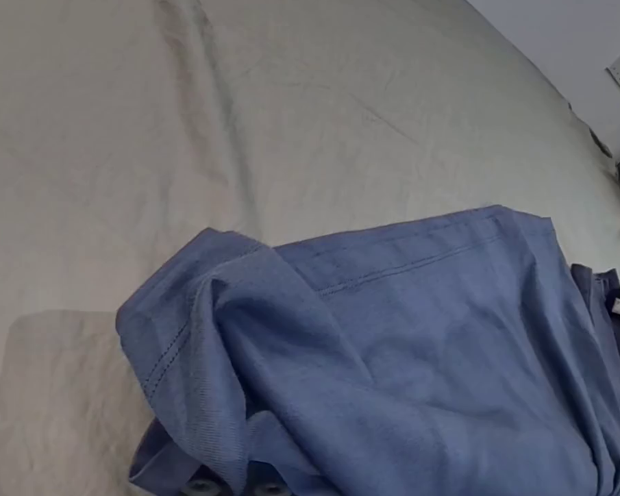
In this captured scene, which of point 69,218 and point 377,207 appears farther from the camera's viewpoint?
point 377,207

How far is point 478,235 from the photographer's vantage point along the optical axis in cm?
29.2

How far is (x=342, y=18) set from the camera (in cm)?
38.8

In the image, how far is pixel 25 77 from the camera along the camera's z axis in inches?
6.26

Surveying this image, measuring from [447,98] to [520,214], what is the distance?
0.155 m

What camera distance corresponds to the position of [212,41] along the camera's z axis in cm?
24.7

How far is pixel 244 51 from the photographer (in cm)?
26.0

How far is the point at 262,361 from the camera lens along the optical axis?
0.448ft

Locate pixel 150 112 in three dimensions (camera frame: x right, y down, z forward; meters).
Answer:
(-0.082, -0.075, 0.189)

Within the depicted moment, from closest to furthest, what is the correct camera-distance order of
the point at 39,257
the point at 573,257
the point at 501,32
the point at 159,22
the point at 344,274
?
the point at 39,257, the point at 344,274, the point at 159,22, the point at 573,257, the point at 501,32

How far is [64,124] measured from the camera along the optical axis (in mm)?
159

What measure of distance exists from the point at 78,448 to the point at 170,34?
0.251m

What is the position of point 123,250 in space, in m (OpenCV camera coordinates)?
(-0.076, 0.000, 0.148)

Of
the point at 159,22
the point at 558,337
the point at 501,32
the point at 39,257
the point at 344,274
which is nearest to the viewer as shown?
the point at 39,257

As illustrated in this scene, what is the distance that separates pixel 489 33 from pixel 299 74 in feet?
3.057

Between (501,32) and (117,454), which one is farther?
(501,32)

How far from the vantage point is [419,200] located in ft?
0.905

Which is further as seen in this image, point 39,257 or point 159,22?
point 159,22

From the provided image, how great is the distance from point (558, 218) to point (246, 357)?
0.481 m

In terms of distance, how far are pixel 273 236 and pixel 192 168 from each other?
53 mm

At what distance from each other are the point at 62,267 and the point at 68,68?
124mm

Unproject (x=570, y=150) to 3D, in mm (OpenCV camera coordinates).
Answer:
(584, -227, 743)

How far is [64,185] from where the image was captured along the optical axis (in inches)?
5.76
